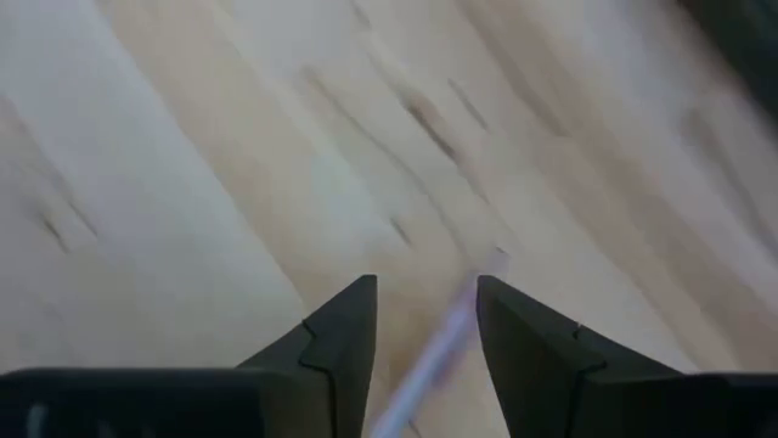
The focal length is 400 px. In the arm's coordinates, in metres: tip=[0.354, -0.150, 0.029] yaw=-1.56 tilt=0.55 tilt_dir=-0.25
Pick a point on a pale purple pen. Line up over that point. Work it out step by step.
Pale purple pen: pixel (450, 340)
Where the gripper would land: (402, 288)
Offset right in the picture ≈ 0.018 m
Offset up in the picture ≈ -0.019 m
Picture right, in the arm's axes = (cos(yaw), sin(yaw)) = (cos(-1.56), sin(-1.56)) = (0.011, -1.000)
Picture up, in the arm's axes = (-sin(yaw), cos(yaw)) = (1.000, 0.011)
Move = offset right * picture right + offset up * picture up = 0.018 * (0.011, -1.000) + (-0.019) * (1.000, 0.011) = (-0.019, -0.018) m
Target = tip + move = (0.354, -0.150) + (-0.019, -0.018) = (0.335, -0.168) m
Length of the move = sqrt((-0.019)^2 + (-0.018)^2) = 0.026 m
Lined up before the move (within 0.02 m)? 0.026 >= 0.02, so no
